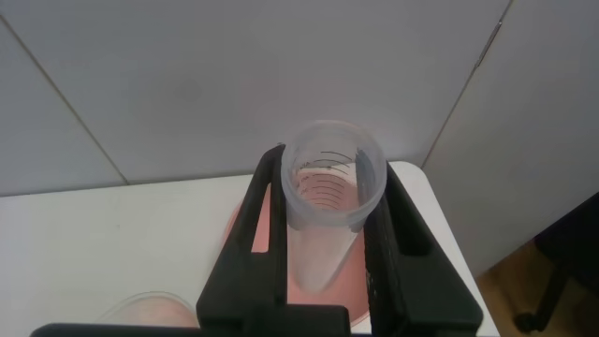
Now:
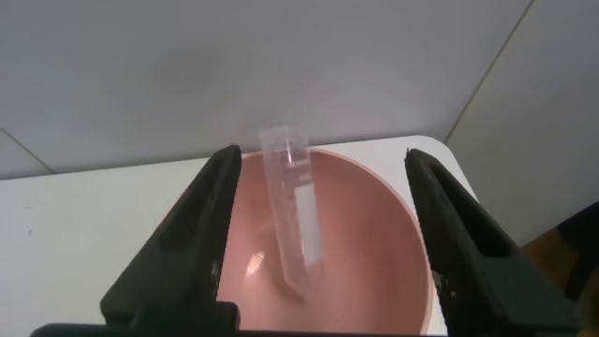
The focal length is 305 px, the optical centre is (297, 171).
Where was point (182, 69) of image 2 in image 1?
[234, 115]
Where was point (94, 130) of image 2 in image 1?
[165, 154]
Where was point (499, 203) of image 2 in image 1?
[476, 216]
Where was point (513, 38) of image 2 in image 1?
[463, 96]
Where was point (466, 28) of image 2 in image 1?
[429, 90]
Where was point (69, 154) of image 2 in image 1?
[143, 170]
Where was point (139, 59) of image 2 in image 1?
[207, 109]
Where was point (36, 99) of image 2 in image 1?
[133, 133]
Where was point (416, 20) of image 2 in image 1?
[393, 85]
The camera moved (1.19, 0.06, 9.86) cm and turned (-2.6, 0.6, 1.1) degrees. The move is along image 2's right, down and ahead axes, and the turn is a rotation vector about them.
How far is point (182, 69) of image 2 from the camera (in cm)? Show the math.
In image 1: (234, 115)
Lens distortion: small
Corrected for the turn = (234, 115) rotated by (2.6, -0.6, -1.1) degrees = (229, 102)
Disparity in x = 229 − 182 = 47 px
Pixels from centre = 229 − 297 = -68 px
Depth = (focal length × move right − pixels from centre × move ahead) ÷ disparity = (305 × 1.19 − (-68) × 9.86) ÷ 47 = (362.95 − (-670.48)) ÷ 47 = 1033.43 ÷ 47 = 22.0 cm
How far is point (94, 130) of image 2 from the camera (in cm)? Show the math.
In image 1: (165, 154)
Lens distortion: small
Corrected for the turn = (165, 154) rotated by (2.6, -0.6, -1.1) degrees = (160, 143)
Disparity in x = 160 − 94 = 66 px
Pixels from centre = 160 − 297 = -137 px
Depth = (focal length × move right − pixels from centre × move ahead) ÷ disparity = (305 × 1.19 − (-137) × 9.86) ÷ 66 = (362.95 − (-1350.82)) ÷ 66 = 1713.77 ÷ 66 = 26.0 cm
